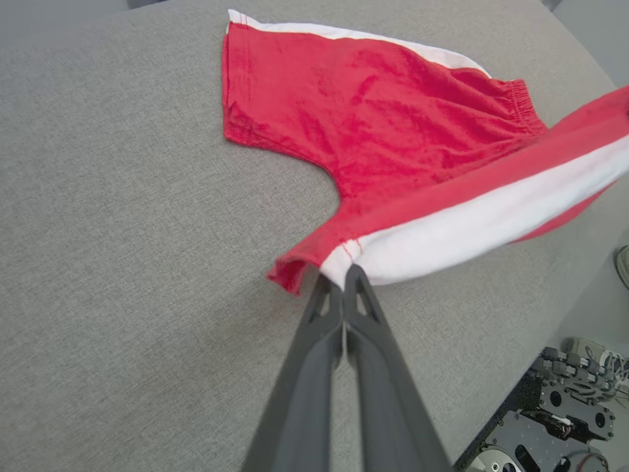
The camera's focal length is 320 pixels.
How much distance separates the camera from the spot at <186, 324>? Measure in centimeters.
I'd estimate 21.6 centimeters.

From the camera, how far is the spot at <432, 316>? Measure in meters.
Roughly 0.254 meters from the viewpoint.

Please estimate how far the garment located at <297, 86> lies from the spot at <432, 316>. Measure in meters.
Close to 0.233 meters.

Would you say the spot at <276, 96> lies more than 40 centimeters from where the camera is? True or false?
False.

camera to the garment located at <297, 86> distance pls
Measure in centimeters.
Depth: 29.5 centimeters.

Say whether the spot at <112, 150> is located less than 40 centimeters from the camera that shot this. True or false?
True.

